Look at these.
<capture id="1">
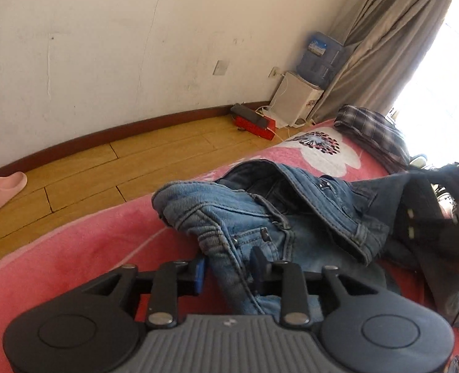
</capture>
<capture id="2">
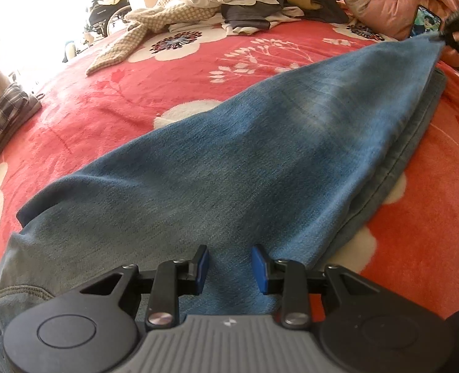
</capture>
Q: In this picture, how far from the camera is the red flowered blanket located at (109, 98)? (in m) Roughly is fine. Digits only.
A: 0.3
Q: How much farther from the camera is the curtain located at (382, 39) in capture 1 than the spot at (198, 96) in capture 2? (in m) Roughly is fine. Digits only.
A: 0.8
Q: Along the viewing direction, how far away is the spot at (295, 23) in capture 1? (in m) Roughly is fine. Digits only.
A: 1.1
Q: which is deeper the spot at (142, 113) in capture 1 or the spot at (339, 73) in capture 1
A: spot at (339, 73) in capture 1
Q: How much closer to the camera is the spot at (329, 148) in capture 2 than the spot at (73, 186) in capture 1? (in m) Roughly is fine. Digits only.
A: 0.6
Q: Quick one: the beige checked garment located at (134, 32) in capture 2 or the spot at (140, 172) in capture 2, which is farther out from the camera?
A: beige checked garment located at (134, 32) in capture 2
